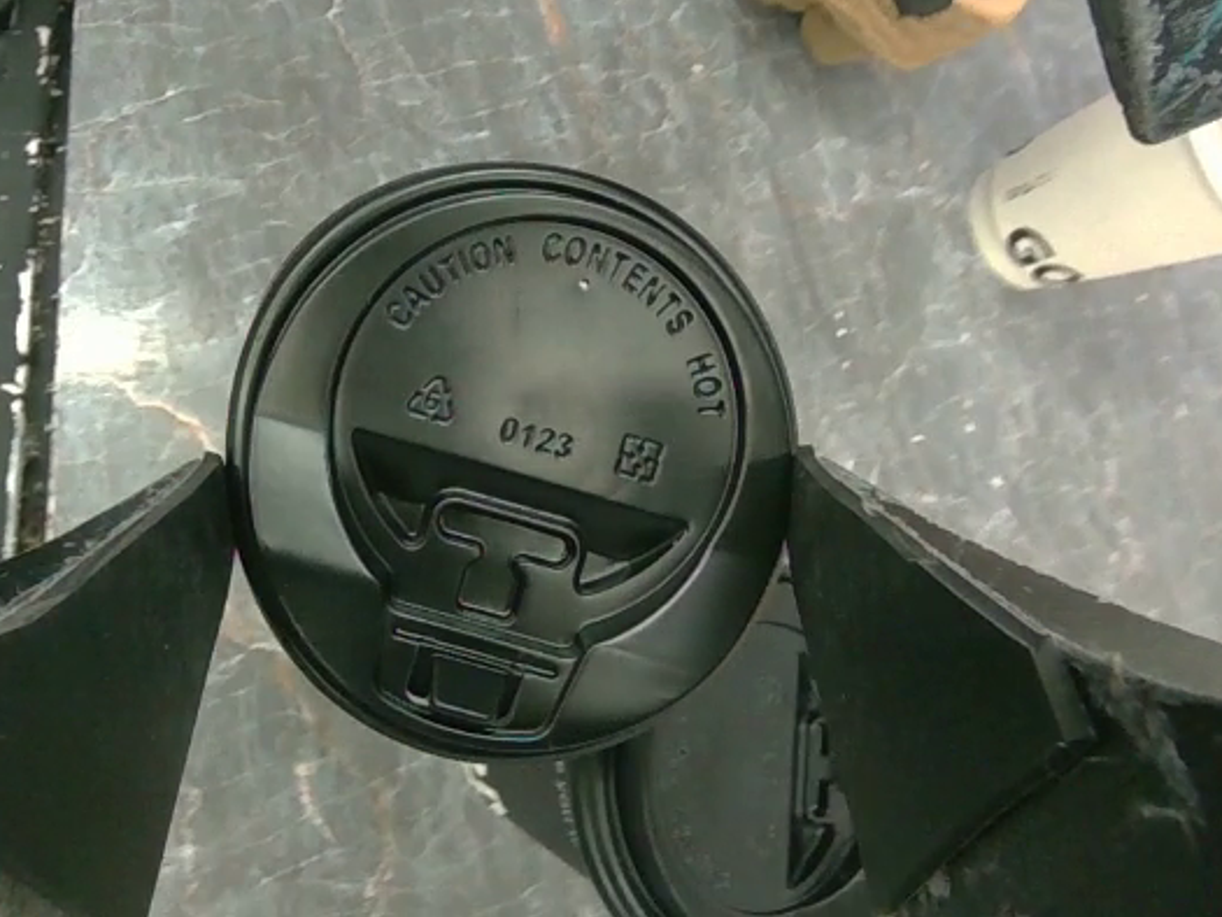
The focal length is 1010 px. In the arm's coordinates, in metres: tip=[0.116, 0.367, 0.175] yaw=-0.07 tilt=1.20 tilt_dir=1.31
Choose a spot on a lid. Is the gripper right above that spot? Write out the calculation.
Lid: pixel (513, 415)
Spot straight below the gripper: (508, 479)
Error right in the image ≈ -0.005 m
Error up in the image ≈ 0.008 m
Image right, in the arm's axes = (cos(yaw), sin(yaw)) = (cos(-0.07), sin(-0.07)) = (0.998, -0.070)
Image up, in the arm's axes = (-sin(yaw), cos(yaw)) = (0.070, 0.998)
Move = error right * image right + error up * image up = -0.005 * (0.998, -0.070) + 0.008 * (0.070, 0.998) = (-0.004, 0.008) m
Goal = tip + move = (0.116, 0.367) + (-0.004, 0.008) = (0.112, 0.375) m
Length of the move = sqrt((-0.004)^2 + 0.008^2) = 0.009 m
Lined up (within 0.02 m)? 0.009 < 0.02, so yes
